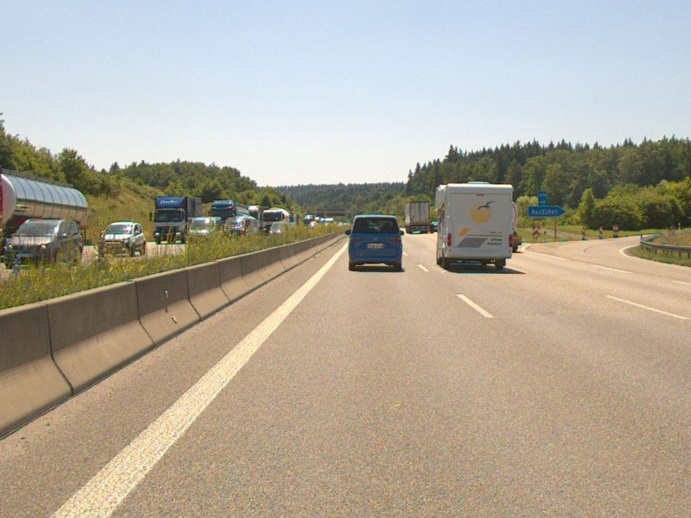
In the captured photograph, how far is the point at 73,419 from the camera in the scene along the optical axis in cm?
818

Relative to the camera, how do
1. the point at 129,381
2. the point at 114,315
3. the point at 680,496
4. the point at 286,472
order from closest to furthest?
the point at 680,496, the point at 286,472, the point at 129,381, the point at 114,315

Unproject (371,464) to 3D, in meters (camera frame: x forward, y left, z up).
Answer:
(6.76, -0.18, -1.29)

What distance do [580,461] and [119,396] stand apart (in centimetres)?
437

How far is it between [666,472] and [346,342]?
7377 mm

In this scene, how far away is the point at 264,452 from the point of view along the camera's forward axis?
698 cm

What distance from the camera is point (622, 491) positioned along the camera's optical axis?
5.98m

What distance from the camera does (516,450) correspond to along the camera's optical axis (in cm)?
699

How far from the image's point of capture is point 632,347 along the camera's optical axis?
1304cm

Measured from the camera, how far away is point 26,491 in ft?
19.6

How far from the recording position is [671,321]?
16742 millimetres

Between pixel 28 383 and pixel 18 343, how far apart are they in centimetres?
34

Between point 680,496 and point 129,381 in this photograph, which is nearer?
point 680,496

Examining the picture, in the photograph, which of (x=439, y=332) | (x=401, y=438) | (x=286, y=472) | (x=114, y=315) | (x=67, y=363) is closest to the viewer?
(x=286, y=472)

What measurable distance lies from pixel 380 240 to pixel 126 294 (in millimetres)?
21881

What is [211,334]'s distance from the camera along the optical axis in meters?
14.4

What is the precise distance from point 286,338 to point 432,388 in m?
4.63

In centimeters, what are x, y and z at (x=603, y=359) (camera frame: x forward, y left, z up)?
(1190, -304, -112)

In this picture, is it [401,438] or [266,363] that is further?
[266,363]

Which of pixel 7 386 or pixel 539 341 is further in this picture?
pixel 539 341

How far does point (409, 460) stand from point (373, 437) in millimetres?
803

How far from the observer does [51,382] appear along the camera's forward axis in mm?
8790

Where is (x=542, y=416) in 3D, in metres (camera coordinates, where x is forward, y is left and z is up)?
(8.23, -1.59, -1.21)
